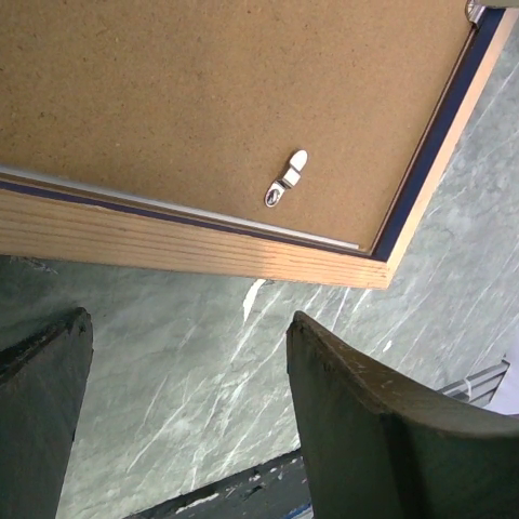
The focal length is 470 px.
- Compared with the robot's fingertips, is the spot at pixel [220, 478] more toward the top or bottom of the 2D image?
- Bottom
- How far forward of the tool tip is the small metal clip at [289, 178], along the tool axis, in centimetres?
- 5.0 centimetres
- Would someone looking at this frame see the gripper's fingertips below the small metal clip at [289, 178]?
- Yes
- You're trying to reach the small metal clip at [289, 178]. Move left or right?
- Right
